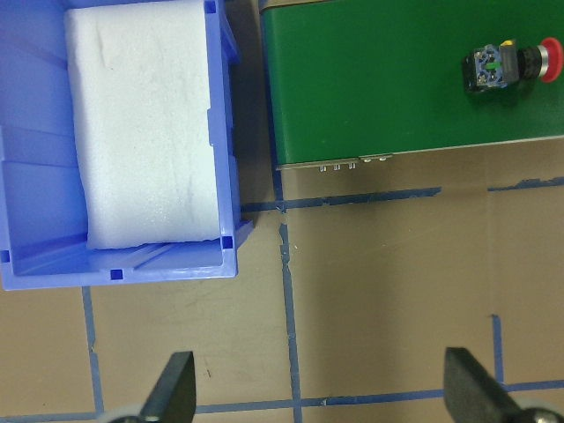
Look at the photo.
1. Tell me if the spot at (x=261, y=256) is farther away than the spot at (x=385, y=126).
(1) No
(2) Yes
2
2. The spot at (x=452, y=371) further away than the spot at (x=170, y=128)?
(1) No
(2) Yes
1
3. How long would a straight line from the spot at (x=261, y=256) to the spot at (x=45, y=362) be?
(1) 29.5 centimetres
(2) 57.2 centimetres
1
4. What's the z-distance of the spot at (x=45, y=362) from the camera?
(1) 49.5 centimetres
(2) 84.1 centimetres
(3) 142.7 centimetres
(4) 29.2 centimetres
1
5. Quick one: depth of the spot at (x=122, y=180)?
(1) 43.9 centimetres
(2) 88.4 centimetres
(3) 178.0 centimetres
1
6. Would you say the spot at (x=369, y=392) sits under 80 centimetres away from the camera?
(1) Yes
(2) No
1
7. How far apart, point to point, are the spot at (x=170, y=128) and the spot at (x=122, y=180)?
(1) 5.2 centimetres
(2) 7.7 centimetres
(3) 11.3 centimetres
2
